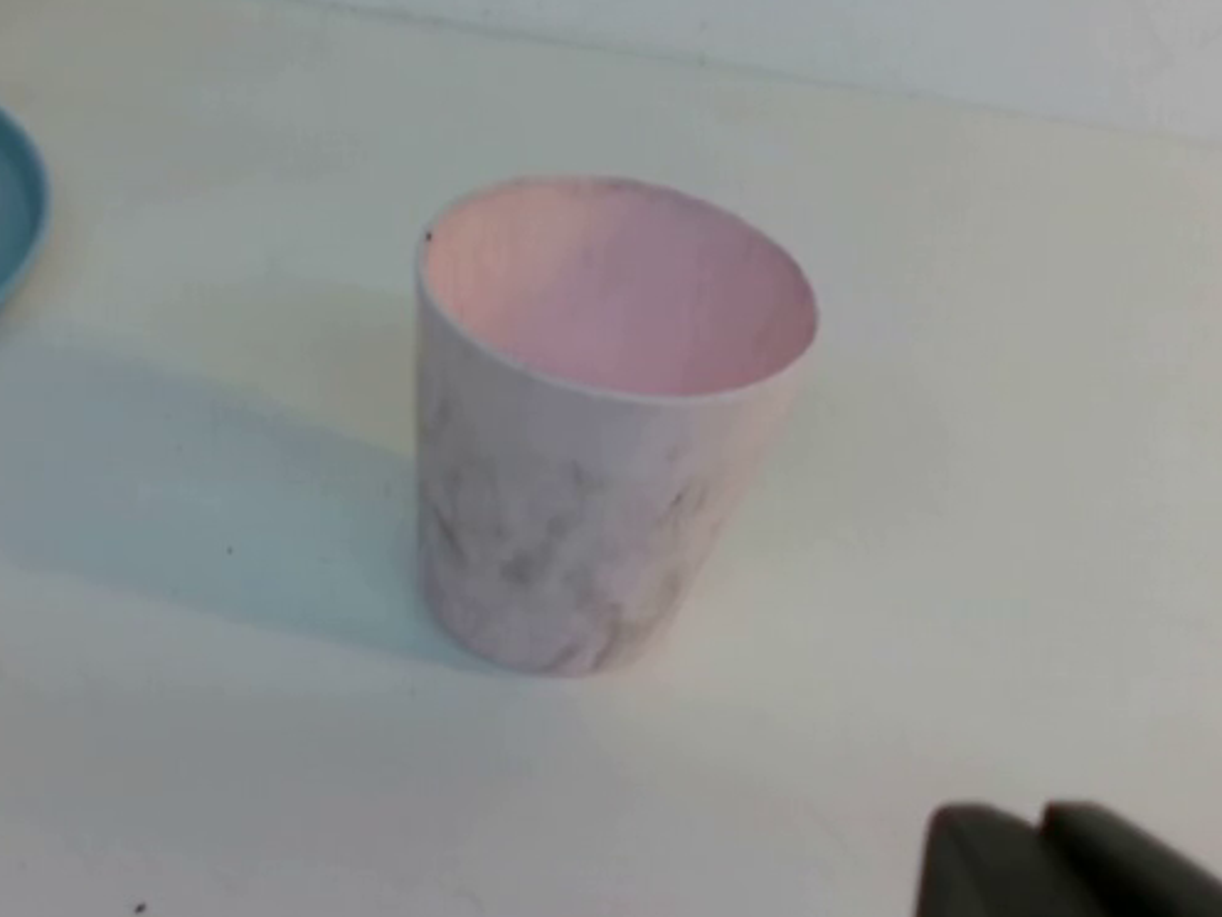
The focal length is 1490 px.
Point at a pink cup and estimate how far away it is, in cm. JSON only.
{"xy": [617, 334], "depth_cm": 32.7}
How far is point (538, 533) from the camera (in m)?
0.28
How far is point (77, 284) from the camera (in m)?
0.40
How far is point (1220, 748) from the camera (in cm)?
32.2
